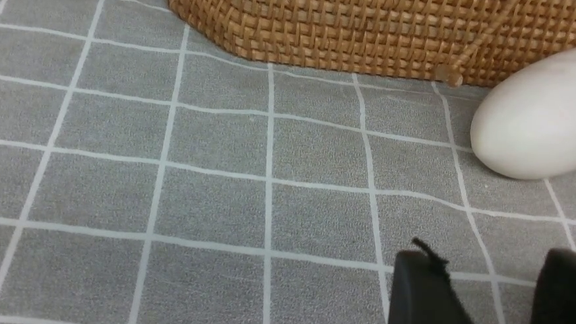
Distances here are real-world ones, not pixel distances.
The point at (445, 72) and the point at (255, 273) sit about 17.8 centimetres from each other.
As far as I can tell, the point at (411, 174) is 29.5 centimetres from the camera.
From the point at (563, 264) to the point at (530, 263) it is 17.6 centimetres.
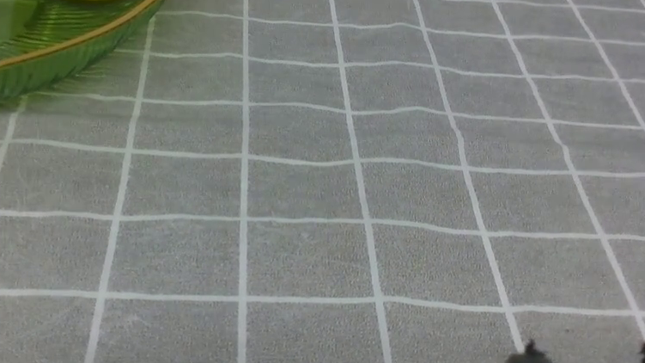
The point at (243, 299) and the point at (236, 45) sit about 16.7 centimetres from each other.
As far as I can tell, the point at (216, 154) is 32.6 centimetres from the camera.
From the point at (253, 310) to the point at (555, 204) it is 13.9 centimetres.
